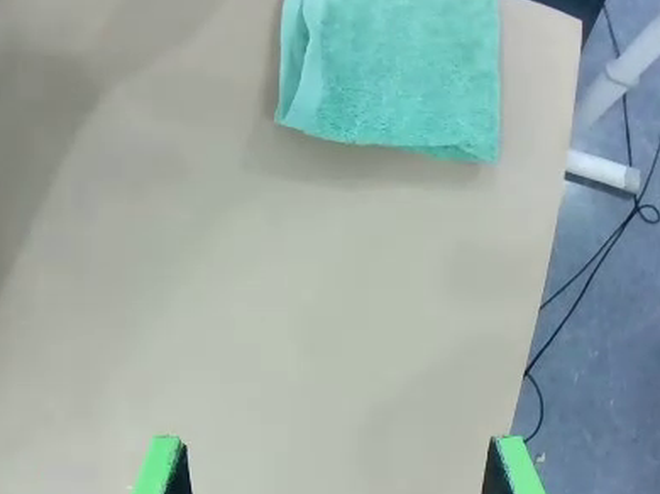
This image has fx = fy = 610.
Input: quick check: the spot at (354, 427) or the spot at (552, 317) closer to cam?
Output: spot at (354, 427)
Input: Where along the depth axis is the spot at (237, 315), counting from the camera in meters? Digits only.
Output: 0.459
Input: depth of the spot at (144, 349)
[meters] Digits only.
Output: 0.453
Input: depth from camera for the spot at (307, 349)
[meters] Digits only.
Output: 0.454
